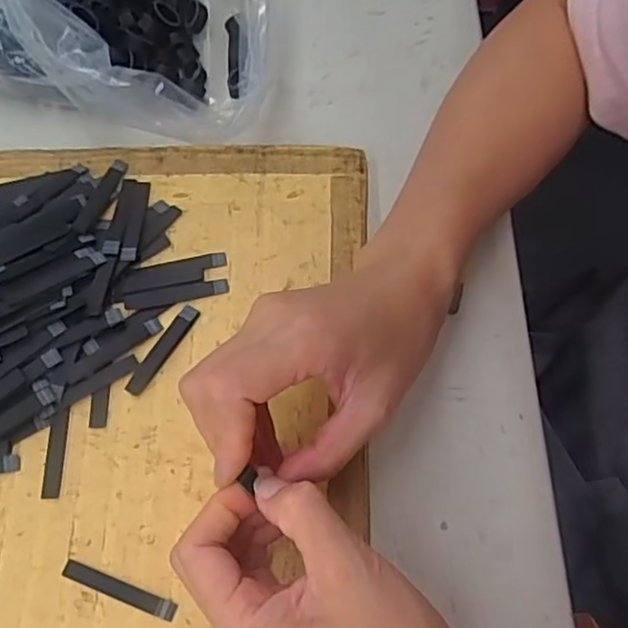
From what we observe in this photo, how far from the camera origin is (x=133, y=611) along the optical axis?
0.28 m

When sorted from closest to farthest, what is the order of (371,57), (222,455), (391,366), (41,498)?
1. (222,455)
2. (391,366)
3. (41,498)
4. (371,57)

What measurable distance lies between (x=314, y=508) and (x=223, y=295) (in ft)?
0.55

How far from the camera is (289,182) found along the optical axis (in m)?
0.40

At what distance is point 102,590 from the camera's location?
0.29m

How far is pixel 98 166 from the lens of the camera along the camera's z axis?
40.6 cm

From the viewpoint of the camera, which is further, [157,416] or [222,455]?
[157,416]

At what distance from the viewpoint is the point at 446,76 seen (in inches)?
18.03

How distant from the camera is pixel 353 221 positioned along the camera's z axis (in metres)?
0.39

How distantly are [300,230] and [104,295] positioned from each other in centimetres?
12.2

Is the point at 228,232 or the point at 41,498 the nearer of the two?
the point at 41,498

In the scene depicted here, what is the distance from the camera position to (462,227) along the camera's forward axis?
324 mm

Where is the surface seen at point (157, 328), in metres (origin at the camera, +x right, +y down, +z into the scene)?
(-0.091, 0.010, 0.354)

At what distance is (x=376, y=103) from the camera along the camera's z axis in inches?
17.69

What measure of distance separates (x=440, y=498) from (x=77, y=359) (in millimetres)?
213

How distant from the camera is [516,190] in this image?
1.204 ft

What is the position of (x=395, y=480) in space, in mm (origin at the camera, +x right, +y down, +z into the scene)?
(44, 91, 328)

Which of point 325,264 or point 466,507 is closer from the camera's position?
point 466,507

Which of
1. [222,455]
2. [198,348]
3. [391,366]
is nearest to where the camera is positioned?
[222,455]

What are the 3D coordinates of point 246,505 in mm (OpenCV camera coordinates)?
(-29, 82, 252)

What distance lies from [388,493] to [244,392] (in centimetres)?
13.1

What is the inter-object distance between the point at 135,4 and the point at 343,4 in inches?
5.86

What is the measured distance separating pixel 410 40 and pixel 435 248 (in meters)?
0.23
